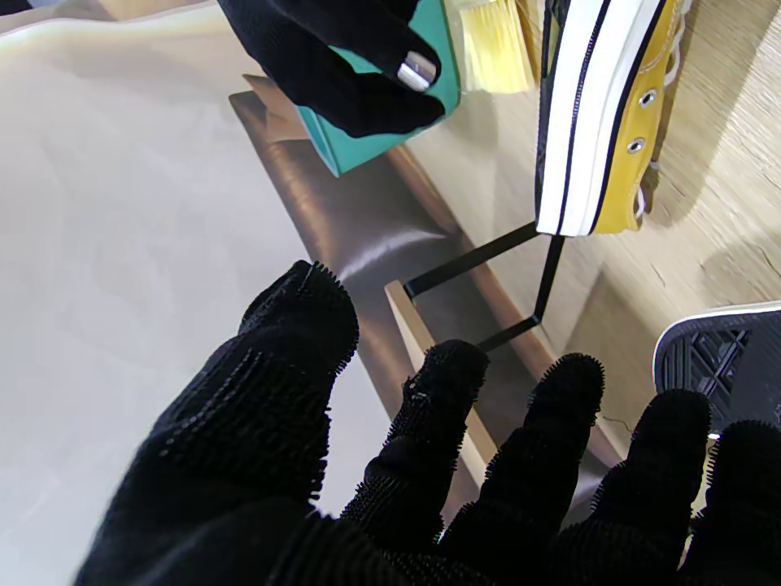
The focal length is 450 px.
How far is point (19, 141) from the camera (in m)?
0.561
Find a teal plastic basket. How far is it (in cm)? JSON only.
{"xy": [344, 151], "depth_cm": 40.1}
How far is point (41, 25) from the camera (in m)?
0.629
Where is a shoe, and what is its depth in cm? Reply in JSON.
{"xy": [608, 37], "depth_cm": 17.6}
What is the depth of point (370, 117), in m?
0.249
